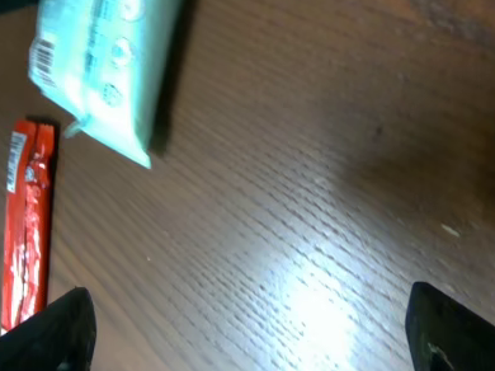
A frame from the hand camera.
Operator: If a printer prints this photo starting from its top edge, which of the red sachet at 28,182 or the barcode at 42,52 gets printed first?
Robot: the barcode
Operator: Measuring sideways from the barcode, which edge of the frame, right or left, could a ruler reach only in the longest distance?
Robot: right
Operator: If fog creeps into the image from the bottom edge, which of the barcode or the red sachet at 28,182 is swallowed first?
Robot: the red sachet
